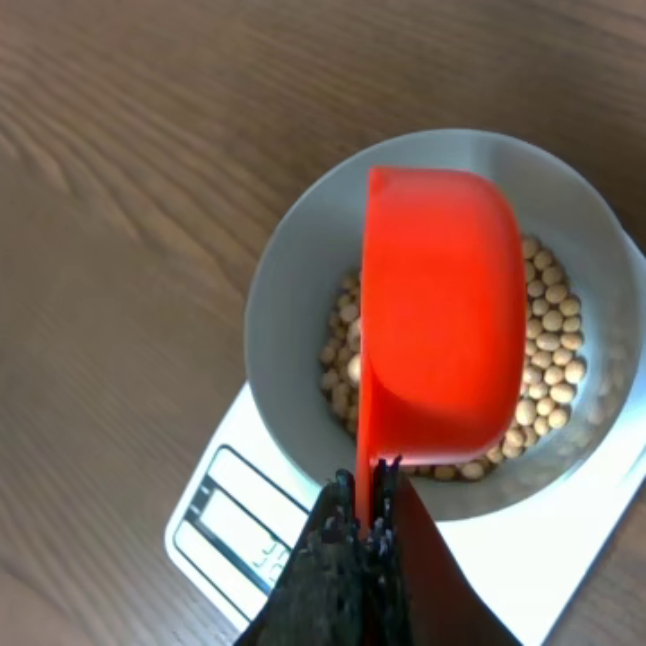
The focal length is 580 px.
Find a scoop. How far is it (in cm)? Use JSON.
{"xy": [445, 288], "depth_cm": 9.8}
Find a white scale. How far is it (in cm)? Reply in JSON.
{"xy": [237, 519], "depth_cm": 25.1}
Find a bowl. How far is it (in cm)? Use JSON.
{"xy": [313, 252], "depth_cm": 21.1}
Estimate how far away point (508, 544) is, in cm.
20.4
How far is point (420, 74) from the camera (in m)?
0.290
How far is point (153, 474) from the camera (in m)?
0.296
